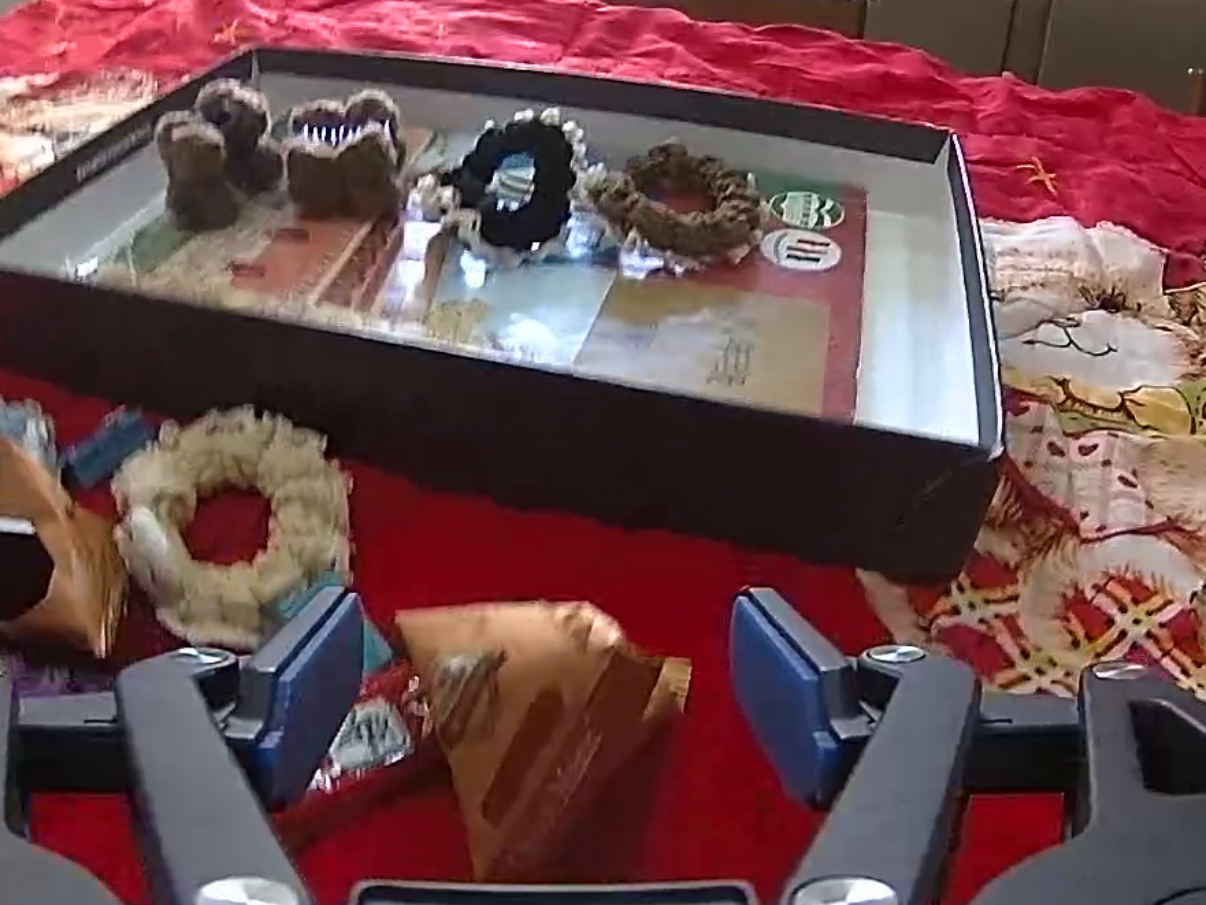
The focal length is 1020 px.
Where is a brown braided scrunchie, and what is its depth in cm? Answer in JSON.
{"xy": [629, 199], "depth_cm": 34.4}
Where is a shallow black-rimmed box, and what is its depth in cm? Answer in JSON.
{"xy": [880, 477], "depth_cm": 22.1}
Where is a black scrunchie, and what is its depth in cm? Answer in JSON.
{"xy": [515, 229], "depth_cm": 34.5}
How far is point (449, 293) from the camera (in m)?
0.333
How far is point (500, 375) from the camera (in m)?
0.237
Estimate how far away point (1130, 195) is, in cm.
42.7
